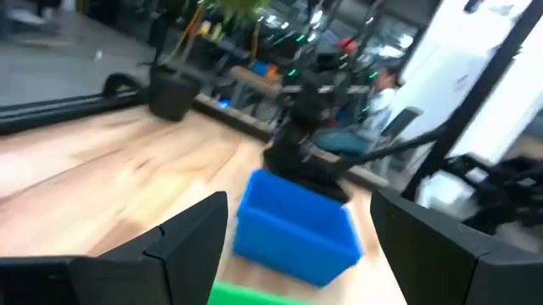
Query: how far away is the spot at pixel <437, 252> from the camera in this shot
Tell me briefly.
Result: Its depth is about 6.9 centimeters.
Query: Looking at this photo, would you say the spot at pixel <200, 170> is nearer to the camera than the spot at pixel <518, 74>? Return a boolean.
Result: True
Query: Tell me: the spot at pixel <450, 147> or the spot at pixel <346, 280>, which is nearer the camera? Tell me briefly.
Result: I'd say the spot at pixel <346, 280>.
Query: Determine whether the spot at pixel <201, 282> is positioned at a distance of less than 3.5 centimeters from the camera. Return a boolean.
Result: False
